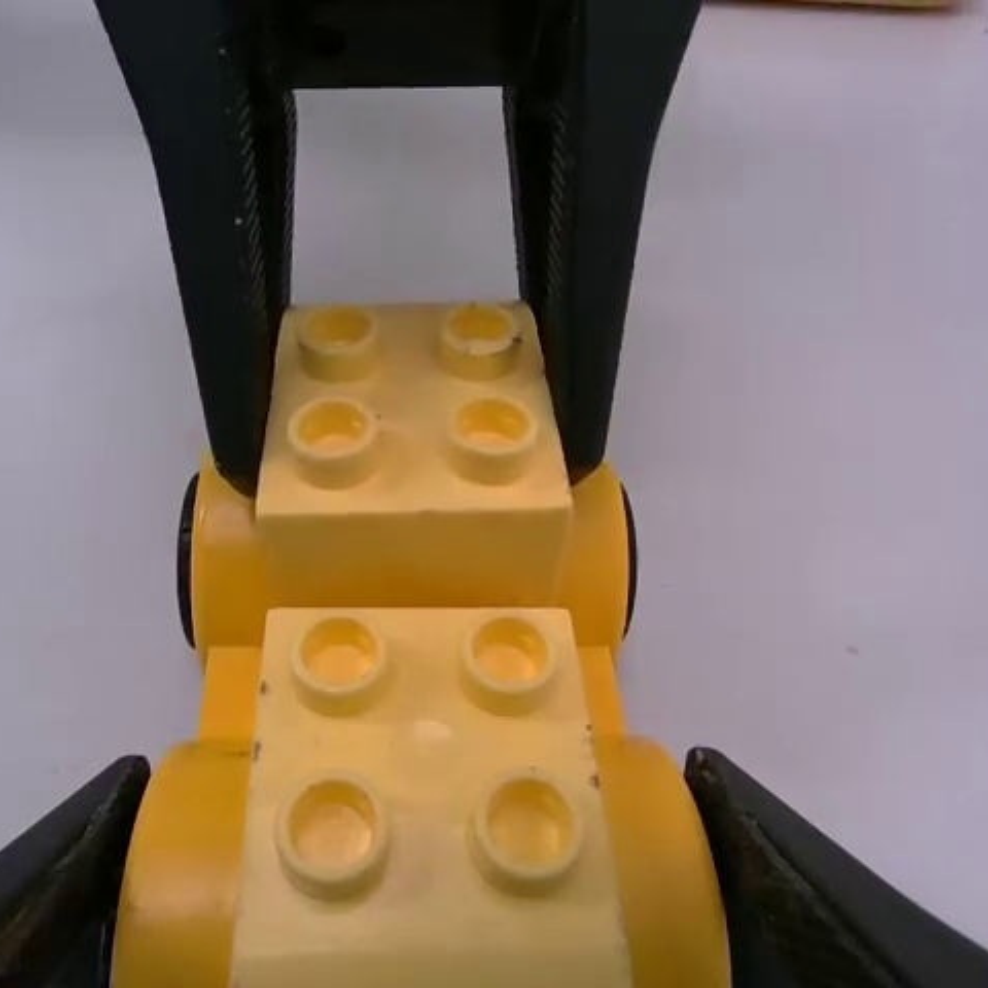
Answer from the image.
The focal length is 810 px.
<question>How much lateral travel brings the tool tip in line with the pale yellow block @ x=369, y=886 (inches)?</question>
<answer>left: 0.2 inches</answer>
